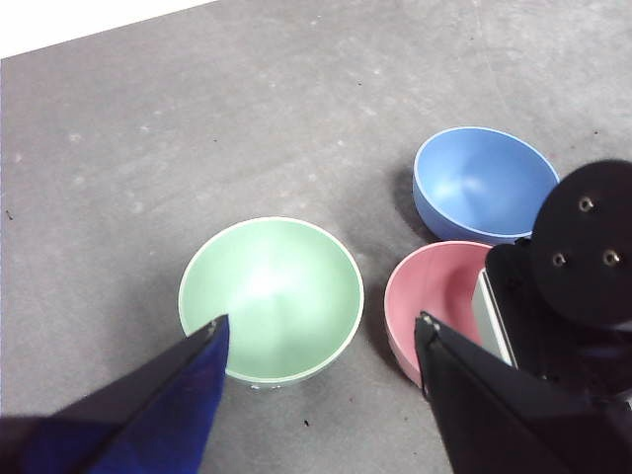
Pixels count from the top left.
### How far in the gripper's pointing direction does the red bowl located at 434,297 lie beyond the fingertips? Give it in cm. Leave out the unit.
28.4

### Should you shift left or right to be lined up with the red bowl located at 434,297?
right

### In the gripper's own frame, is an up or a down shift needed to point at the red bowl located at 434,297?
down

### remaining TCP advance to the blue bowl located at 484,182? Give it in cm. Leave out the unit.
40.1

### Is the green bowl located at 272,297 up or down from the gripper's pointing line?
down

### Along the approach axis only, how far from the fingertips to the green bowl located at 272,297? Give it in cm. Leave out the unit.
27.2

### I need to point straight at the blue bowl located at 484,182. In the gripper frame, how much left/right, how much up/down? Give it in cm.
18.8 to the right / 5.1 down

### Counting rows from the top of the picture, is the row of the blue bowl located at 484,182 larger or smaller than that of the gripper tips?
smaller

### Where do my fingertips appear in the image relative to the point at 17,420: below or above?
above

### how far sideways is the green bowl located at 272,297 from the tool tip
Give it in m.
0.050 to the left

